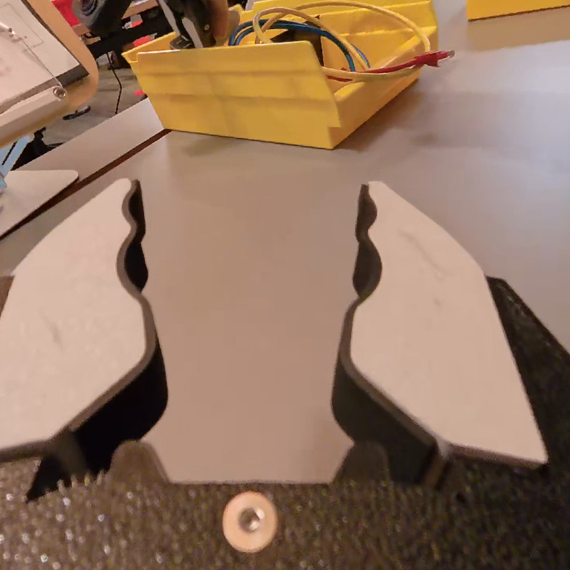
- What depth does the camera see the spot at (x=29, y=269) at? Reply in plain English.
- Looks like 87 mm.
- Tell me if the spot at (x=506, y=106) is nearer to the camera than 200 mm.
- No
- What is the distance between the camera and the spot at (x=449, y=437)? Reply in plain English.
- 67 mm.
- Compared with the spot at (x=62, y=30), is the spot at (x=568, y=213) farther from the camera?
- No
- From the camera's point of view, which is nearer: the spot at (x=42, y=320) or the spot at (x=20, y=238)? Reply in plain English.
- Pretty sure it's the spot at (x=42, y=320).
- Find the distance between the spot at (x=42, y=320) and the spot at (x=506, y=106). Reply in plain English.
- Somewhere around 432 mm.
